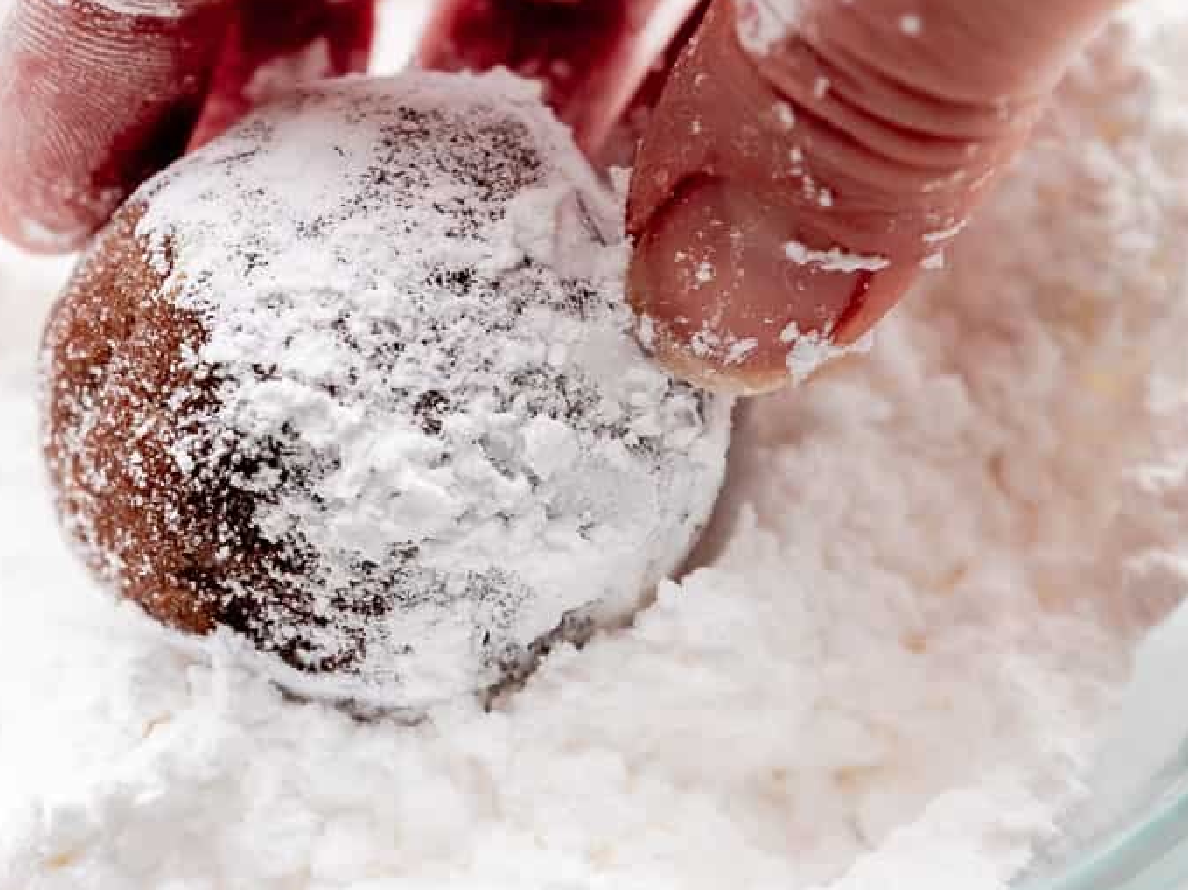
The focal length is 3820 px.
### the chocolate cookie dough ball vs the spot at pixel <368, 32>, which is further away
Reply in plain English.
Between the chocolate cookie dough ball and the spot at pixel <368, 32>, the more distant from the lens is the spot at pixel <368, 32>.

### distance camera the spot at pixel <984, 418>
No need to be exact. Reply in plain English.
The camera sees the spot at pixel <984, 418> at a depth of 9 in.

### how far apart the spot at pixel <368, 32> and the spot at pixel <984, 418>
No need to be exact. Reply in plain English.
The distance of the spot at pixel <368, 32> from the spot at pixel <984, 418> is about 2 in.

### Calculate the distance from the chocolate cookie dough ball at <378, 394> to the spot at pixel <686, 716>. No need to be exact. Reply in plain English.
The segment joining the chocolate cookie dough ball at <378, 394> and the spot at pixel <686, 716> has a length of 1 in.

### Is the spot at pixel <686, 716> less than 19 in away from where the picture was taken?
Yes.

### How far is the spot at pixel <63, 55> from me, looking through this camera? No need to be exact. Reply in plain English.
Seen from the camera, the spot at pixel <63, 55> lies at a depth of 10 in.

